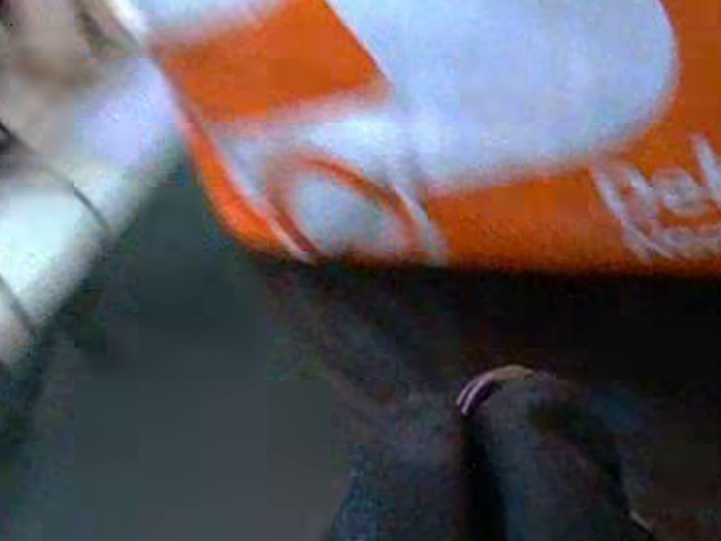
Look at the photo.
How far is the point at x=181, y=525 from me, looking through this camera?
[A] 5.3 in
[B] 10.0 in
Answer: B
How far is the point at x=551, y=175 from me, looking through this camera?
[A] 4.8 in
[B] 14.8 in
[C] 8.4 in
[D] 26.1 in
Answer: C
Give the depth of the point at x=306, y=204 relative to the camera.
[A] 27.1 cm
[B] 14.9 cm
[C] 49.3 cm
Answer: A
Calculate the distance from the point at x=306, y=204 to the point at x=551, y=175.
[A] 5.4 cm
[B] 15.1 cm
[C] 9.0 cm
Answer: C
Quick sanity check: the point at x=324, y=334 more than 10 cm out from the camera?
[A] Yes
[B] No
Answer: A
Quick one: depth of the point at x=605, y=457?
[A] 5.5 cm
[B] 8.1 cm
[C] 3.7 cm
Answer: B
